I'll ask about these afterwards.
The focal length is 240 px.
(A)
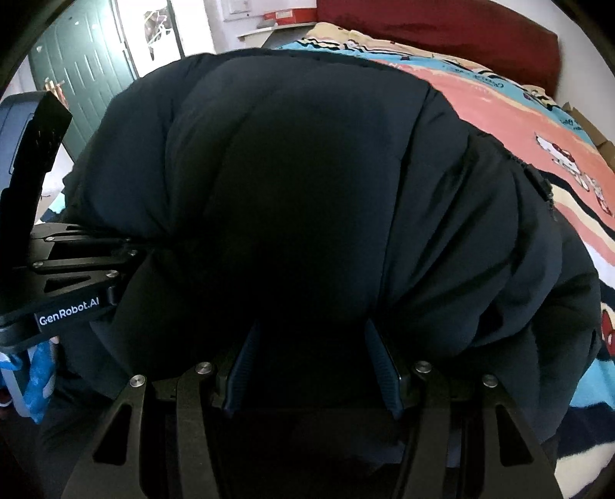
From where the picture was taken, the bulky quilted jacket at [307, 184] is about 9.8 centimeters away.
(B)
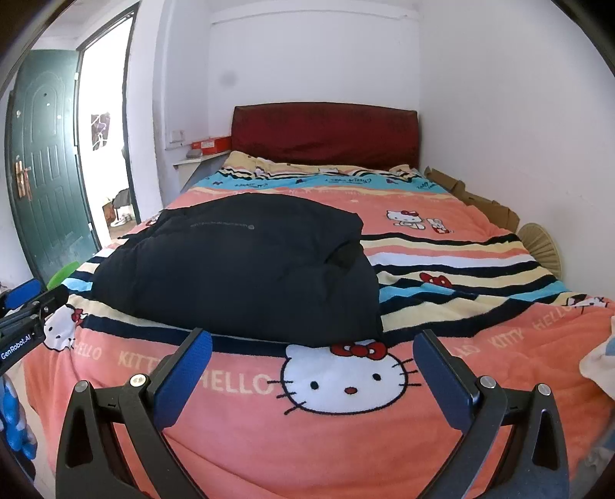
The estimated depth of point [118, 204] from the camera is 199.3 centimeters.
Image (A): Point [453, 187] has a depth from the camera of 9.2 centimeters.
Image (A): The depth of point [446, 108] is 9.7 centimeters.
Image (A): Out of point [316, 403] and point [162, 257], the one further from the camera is point [162, 257].
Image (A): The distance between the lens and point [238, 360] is 8.0 centimeters.
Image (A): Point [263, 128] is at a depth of 9.8 centimeters.
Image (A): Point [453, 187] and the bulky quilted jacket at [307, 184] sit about 6.7 centimeters from each other.
